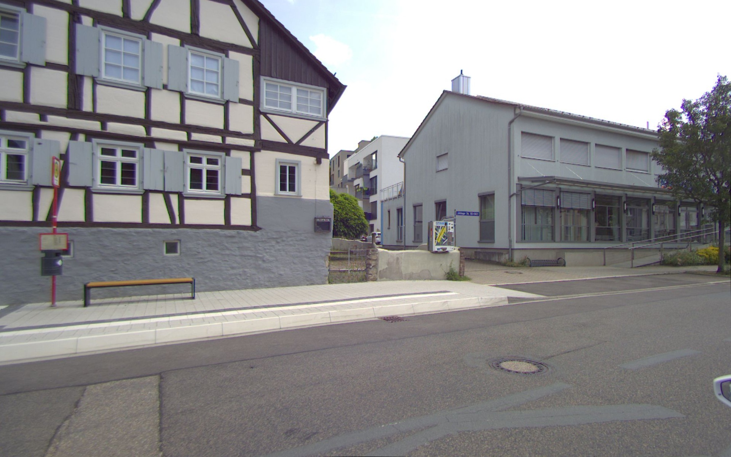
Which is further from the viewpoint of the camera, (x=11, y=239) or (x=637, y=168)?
(x=637, y=168)

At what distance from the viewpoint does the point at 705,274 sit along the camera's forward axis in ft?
52.3

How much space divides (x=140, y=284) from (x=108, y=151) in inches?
126

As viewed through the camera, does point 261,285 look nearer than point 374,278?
Yes

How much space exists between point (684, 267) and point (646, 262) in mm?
2227

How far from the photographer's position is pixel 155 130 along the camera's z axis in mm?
9336

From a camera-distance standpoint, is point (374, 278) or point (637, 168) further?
point (637, 168)

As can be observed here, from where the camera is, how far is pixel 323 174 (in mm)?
11542

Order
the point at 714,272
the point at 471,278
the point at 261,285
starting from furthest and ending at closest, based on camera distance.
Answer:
1. the point at 714,272
2. the point at 471,278
3. the point at 261,285

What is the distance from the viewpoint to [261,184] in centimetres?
1068

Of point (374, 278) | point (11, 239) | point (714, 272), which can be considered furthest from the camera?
point (714, 272)

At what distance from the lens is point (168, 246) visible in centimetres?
1006

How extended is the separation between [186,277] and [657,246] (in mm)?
24517

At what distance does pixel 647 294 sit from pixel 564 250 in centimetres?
1079

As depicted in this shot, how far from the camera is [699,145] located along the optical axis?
18.2m

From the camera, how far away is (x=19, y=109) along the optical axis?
8065 millimetres

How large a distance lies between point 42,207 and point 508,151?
19.0m

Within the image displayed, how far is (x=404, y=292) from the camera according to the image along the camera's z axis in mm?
9477

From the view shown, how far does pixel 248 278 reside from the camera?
10475 mm

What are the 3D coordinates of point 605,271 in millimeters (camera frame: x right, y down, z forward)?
(10343, 1683, 16338)

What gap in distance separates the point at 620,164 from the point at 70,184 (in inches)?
1073

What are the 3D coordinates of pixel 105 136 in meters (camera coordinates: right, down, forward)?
(-6.23, -2.15, 8.89)

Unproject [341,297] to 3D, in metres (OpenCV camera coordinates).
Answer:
(-0.64, 1.51, 8.88)
